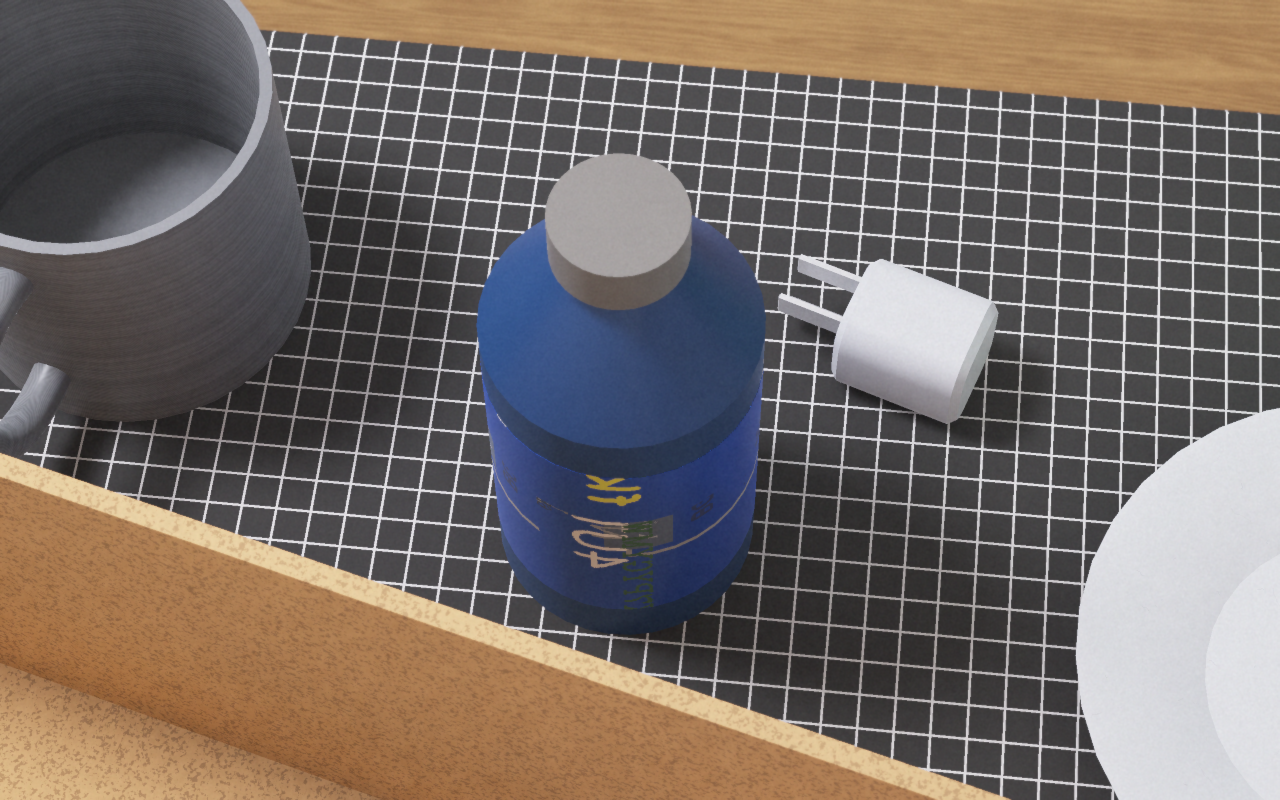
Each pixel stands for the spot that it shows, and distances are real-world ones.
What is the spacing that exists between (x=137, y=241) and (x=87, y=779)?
5.05 inches

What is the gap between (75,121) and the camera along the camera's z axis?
0.714 meters

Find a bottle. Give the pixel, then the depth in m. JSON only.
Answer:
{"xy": [623, 400], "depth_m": 0.567}

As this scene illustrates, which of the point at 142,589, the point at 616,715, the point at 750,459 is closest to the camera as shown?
the point at 616,715

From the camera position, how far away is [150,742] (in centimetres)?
64.2

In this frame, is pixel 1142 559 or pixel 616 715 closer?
pixel 616 715

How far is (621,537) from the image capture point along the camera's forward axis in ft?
2.002

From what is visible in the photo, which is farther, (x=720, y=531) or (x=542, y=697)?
(x=720, y=531)

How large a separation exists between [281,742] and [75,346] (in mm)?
111

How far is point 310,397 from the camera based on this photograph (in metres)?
0.690

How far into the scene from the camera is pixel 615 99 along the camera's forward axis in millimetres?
735

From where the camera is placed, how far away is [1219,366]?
693 millimetres

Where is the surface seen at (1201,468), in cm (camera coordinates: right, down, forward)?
(13.8, 1.7, 66.3)

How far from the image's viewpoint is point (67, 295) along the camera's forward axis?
633mm

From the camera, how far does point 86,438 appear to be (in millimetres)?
685

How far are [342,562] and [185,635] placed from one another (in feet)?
0.283

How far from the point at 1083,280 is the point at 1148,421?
44 millimetres

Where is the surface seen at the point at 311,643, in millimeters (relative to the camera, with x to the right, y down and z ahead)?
(-68, 51, 562)
